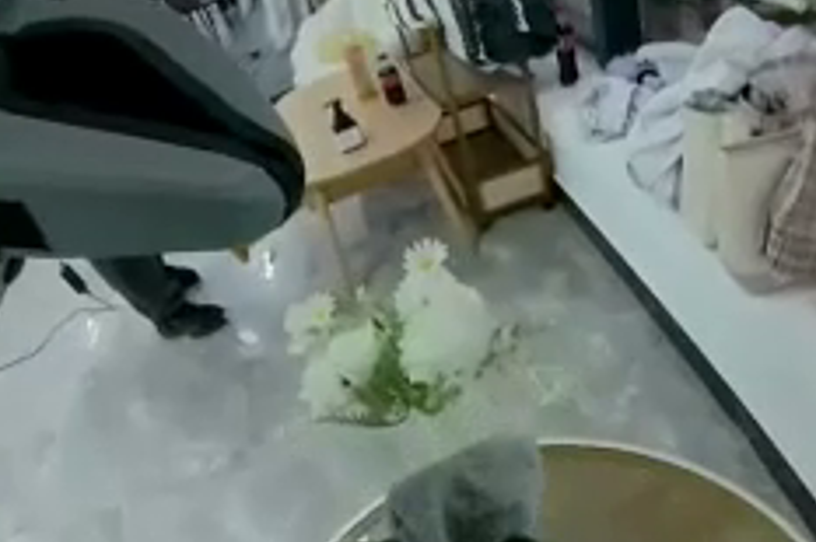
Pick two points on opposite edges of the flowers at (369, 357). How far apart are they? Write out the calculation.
Real size ≈ 15.4 cm
Edges: (299, 393), (483, 299)
Apparent size = √((483 − 299)² + (393 − 299)²) = 207 px
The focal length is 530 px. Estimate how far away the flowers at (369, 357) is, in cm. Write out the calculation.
Distance = focal length × real size / apparent size = 530 × 15.4 / 207 = 39.4 cm
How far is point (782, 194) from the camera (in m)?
0.659
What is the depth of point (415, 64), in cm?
181.8
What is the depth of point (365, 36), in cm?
276.9
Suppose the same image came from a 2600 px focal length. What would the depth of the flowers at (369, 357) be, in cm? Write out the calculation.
Distance = focal length × real size / apparent size = 2600 × 15.4 / 207 = 193.4 cm
